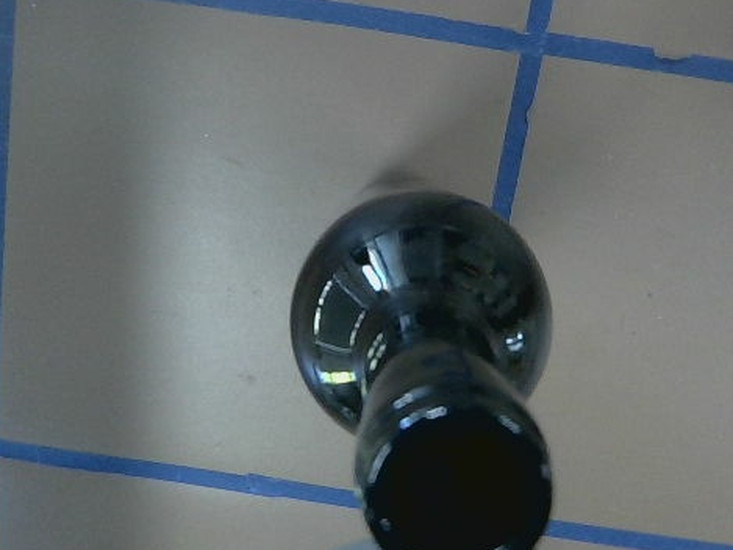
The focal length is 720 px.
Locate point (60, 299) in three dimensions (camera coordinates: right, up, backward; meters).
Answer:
(-0.152, -0.012, -0.360)

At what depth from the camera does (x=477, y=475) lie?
0.113 m

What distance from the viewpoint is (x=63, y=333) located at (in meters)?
0.364

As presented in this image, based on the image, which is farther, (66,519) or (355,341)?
(66,519)

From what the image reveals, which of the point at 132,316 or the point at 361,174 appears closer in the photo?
the point at 361,174

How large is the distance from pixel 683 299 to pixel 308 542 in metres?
0.229

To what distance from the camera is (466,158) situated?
335 mm

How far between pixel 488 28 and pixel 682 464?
238mm

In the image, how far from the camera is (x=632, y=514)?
379 mm

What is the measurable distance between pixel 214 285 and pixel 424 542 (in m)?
0.258

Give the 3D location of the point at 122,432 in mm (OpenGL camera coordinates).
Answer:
(-125, -81, -377)

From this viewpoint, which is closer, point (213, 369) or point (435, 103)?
point (435, 103)

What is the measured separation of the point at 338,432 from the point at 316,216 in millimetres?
112

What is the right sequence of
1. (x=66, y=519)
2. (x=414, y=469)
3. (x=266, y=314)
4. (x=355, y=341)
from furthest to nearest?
1. (x=66, y=519)
2. (x=266, y=314)
3. (x=355, y=341)
4. (x=414, y=469)

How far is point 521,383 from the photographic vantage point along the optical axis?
188 millimetres

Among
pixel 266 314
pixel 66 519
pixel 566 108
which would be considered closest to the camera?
pixel 566 108

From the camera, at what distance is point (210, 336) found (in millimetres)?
362

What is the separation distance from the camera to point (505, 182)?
0.337m

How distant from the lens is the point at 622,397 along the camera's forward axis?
362mm

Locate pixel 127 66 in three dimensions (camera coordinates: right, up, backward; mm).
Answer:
(-110, 96, -330)

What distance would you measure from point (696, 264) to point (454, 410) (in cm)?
27.3

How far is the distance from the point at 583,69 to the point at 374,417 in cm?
25.3

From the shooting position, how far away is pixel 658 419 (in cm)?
36.5
